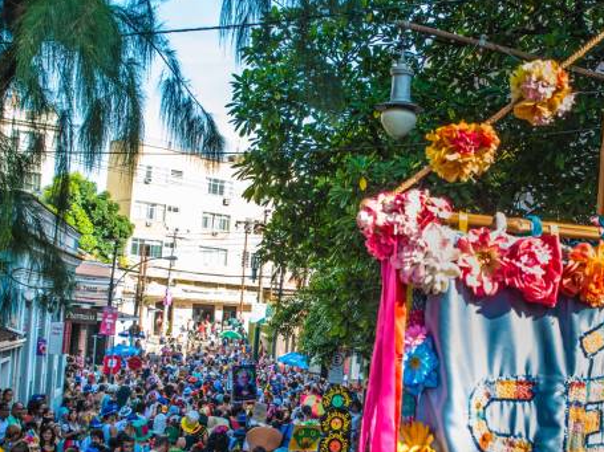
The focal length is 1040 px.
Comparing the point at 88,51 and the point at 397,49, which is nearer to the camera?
the point at 88,51

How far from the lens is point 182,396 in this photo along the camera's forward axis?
78.3 feet

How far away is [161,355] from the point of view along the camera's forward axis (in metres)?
44.3

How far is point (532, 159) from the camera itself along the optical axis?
41.1 ft

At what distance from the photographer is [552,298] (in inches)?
155

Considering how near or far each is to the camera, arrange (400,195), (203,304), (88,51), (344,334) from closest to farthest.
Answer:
1. (400,195)
2. (88,51)
3. (344,334)
4. (203,304)

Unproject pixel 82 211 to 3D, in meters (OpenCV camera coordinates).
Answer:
(-11.49, -0.71, 56.21)

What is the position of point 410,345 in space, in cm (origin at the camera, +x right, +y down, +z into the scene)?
(41, 45, 384)

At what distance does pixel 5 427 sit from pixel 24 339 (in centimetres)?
775

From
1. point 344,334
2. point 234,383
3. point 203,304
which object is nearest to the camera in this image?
point 344,334

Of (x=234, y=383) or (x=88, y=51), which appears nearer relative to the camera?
(x=88, y=51)

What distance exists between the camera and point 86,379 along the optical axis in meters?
32.5

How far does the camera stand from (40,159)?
946 centimetres

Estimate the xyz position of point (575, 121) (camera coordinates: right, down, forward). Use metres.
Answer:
(3.28, -1.26, 12.31)

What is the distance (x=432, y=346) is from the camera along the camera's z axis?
152 inches

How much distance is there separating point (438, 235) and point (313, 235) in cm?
1087

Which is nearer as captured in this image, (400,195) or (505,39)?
(400,195)

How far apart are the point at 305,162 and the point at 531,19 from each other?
348 cm

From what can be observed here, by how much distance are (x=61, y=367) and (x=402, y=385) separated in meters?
29.3

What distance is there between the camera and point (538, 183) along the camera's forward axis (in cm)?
1281

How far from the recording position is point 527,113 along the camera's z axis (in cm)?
436

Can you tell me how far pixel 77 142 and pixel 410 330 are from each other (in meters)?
5.21

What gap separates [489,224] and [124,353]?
30160 millimetres
